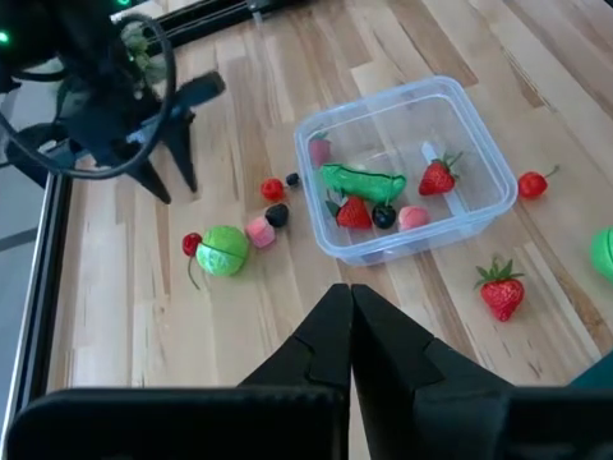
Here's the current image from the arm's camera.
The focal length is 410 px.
The distance between the camera and the strawberry seen at [437, 178] comes out to 39 cm.
The distance between the camera and the spot at [522, 73] comes out to 47 cm.
The distance between the camera and the spot at [443, 304] comes out to 35 cm.
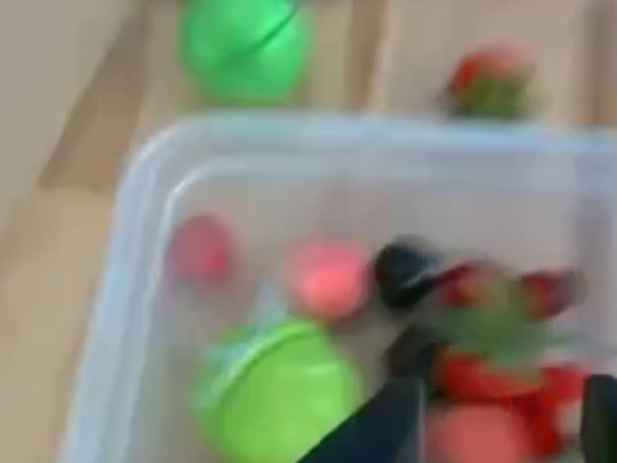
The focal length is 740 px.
The distance between the camera and the spot at [561, 389] comes out to 22 cm.
The distance between the camera and the spot at [516, 248] comes out to 28 cm.
The distance between the camera and the spot at [237, 364] comes out to 23 cm.
